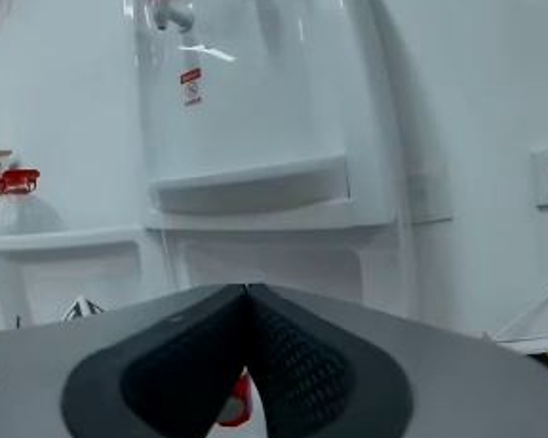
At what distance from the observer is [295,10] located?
22.7 cm

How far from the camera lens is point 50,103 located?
1044mm

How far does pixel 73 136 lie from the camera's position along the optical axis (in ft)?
3.109

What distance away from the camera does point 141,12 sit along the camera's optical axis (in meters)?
0.298

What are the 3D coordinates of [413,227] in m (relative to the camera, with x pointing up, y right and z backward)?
(-0.021, 0.229, -0.460)

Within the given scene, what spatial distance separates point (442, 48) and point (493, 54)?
83mm

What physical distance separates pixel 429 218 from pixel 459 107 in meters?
0.182

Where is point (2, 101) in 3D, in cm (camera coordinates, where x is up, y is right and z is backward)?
(76.9, -209.9, -154.3)

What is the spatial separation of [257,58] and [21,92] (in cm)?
192.1

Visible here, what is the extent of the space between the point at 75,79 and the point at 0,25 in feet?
7.208

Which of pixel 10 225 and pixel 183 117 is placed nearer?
pixel 183 117

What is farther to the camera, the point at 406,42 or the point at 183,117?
the point at 406,42

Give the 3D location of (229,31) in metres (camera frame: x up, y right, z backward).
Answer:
(0.205, -0.049, -0.269)

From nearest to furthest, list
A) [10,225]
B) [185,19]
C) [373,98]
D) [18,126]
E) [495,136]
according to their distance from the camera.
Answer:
[373,98] < [185,19] < [495,136] < [10,225] < [18,126]

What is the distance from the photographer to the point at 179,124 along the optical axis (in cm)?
32.6

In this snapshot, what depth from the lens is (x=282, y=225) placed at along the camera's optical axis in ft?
0.821

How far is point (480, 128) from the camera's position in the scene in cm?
38.0

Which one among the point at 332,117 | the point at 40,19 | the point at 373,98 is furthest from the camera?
the point at 40,19

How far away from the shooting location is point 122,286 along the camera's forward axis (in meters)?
0.400

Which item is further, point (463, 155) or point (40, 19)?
point (40, 19)

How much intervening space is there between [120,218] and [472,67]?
96.5cm

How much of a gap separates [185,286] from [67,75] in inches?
44.96

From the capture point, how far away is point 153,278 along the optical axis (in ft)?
1.260
